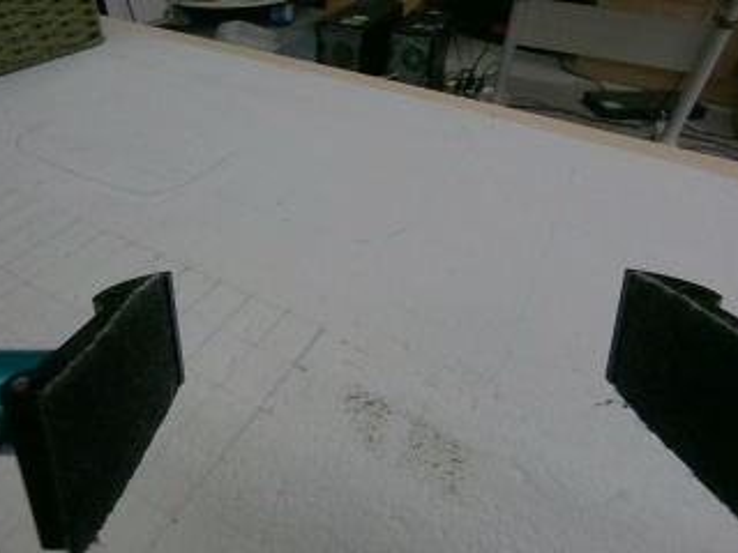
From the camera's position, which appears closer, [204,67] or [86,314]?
[86,314]

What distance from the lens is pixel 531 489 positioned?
6.81 inches

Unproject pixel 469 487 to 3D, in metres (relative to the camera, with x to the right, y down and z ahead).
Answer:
(0.034, 0.072, 0.172)

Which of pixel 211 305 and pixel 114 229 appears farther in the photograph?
pixel 114 229

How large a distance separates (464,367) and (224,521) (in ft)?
0.357

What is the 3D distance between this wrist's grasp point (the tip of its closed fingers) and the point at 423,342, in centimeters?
11.1

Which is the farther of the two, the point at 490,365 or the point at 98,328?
the point at 490,365

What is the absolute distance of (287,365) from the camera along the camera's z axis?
204 millimetres

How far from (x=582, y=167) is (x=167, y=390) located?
0.330 m

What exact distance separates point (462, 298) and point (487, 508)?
0.328 feet

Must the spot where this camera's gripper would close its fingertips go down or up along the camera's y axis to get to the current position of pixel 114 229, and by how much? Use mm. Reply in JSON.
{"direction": "up", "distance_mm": 32}

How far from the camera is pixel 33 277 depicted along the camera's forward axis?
0.231 metres

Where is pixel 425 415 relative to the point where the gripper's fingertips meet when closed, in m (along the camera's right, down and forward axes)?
(0.019, 0.046, 0.079)

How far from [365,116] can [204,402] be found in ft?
0.884

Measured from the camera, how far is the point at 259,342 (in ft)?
0.696

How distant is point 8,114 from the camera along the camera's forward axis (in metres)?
0.357

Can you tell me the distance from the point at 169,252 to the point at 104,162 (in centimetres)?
11.1

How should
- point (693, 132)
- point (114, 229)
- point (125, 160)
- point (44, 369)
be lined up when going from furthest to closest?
point (693, 132) > point (125, 160) > point (114, 229) > point (44, 369)

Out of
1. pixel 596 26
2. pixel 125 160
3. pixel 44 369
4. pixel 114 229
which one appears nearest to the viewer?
pixel 44 369

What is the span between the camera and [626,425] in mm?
196

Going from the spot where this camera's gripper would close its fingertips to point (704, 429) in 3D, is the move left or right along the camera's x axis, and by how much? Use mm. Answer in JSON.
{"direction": "right", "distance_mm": 47}

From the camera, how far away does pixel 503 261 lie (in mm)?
265

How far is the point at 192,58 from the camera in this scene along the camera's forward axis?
0.466 metres

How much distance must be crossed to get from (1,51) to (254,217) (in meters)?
0.316

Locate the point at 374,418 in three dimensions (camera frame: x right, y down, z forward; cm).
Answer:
(0.2, 5.3, 18.9)

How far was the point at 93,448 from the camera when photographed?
0.065 meters

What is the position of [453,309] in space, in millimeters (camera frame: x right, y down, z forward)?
(39, 16, 235)
